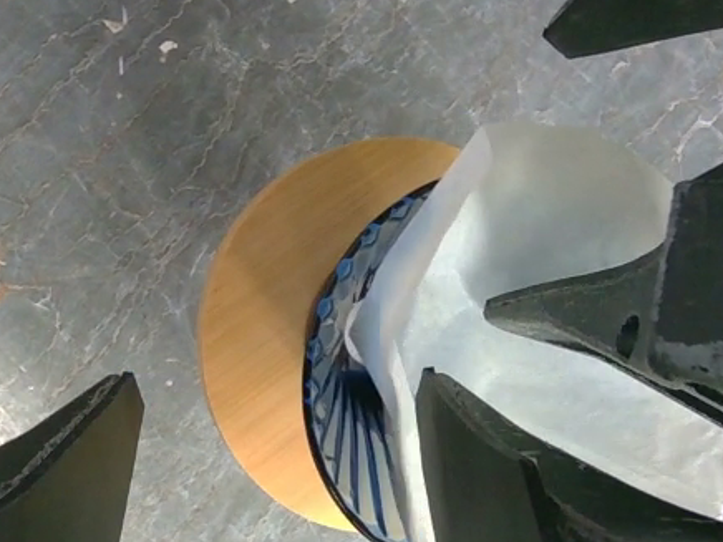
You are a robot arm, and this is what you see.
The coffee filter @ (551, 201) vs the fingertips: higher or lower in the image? In the image, the coffee filter @ (551, 201) appears higher than the fingertips.
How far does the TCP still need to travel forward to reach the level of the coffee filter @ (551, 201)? Close to 1.5 in.
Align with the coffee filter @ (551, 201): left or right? Should be right.
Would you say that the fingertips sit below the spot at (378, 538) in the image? No.
